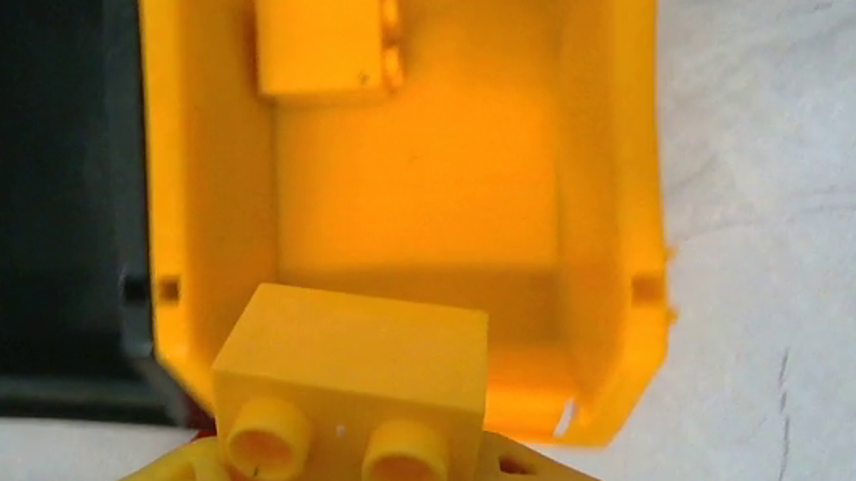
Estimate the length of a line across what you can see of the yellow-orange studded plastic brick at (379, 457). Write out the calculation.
Real span ≈ 2.8 cm
Edge pixels: (221, 451), (474, 462)
Span in the image = √((474 - 221)² + (462 - 451)²) = 253 px
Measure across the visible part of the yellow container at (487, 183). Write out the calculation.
Real span ≈ 11.9 cm
Edge pixels: (148, 145), (656, 145)
Span in the image = 656 - 148 = 508 px
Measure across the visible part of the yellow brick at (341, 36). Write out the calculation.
Real span ≈ 4.1 cm
Edge pixels: (258, 41), (392, 34)
Span in the image = √((392 - 258)² + (41 - 34)²) = 134 px
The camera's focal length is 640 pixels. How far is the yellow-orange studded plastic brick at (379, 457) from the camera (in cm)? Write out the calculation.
Distance = focal length × real span / span in the image = 640 × 2.8 / 253 = 7.1 cm
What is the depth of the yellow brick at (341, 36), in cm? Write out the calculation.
Distance = focal length × real span / span in the image = 640 × 4.1 / 134 = 19.6 cm
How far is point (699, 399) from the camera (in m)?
0.21
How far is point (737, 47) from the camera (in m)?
0.20
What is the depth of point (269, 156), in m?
0.22
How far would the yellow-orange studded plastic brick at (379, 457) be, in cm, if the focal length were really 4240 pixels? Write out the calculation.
Distance = focal length × real span / span in the image = 4240 × 2.8 / 253 = 46.9 cm
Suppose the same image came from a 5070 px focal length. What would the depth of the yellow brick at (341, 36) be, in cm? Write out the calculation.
Distance = focal length × real span / span in the image = 5070 × 4.1 / 134 = 155.1 cm
